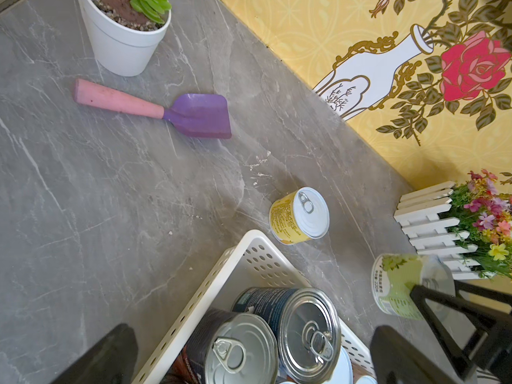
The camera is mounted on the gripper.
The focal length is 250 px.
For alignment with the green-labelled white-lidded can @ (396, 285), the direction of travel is right.
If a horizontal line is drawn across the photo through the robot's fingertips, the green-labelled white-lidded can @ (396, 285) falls above it.
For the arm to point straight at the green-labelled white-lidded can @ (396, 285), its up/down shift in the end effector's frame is 5.4 inches down.
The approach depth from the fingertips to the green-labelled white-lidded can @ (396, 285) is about 6.3 inches.
